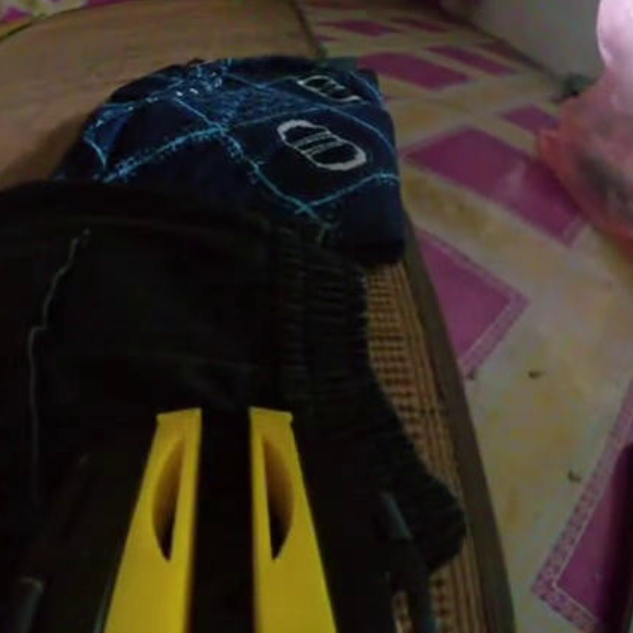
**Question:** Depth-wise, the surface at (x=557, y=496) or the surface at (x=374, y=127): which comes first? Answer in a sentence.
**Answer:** Of the surface at (x=374, y=127) and the surface at (x=557, y=496), the one nearer the lens is the surface at (x=557, y=496).

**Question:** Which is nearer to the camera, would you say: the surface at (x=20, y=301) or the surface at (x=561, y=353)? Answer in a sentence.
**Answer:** Comparing the surface at (x=20, y=301) with the surface at (x=561, y=353), the nearer to the camera is the surface at (x=20, y=301).

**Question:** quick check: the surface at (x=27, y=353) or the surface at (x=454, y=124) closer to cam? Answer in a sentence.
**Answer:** Of the surface at (x=27, y=353) and the surface at (x=454, y=124), the shallower in depth is the surface at (x=27, y=353).

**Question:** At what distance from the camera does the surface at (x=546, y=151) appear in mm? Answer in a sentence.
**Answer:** Along the camera's viewing axis, the surface at (x=546, y=151) is 508 mm out.

